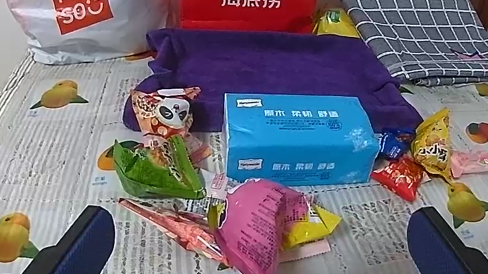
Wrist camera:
**Question:** Looking from the camera, should the label 'the pink packet at (x=260, y=211) is on the right of the green packet at (x=157, y=170)' be rejected?
**Answer:** No.

**Question:** If the pink packet at (x=260, y=211) is tapped gently on its left side as the camera sees it, so it shifts a bit, are the green packet at (x=157, y=170) and the pink packet at (x=260, y=211) closer together or further apart afterwards?
**Answer:** Further apart.

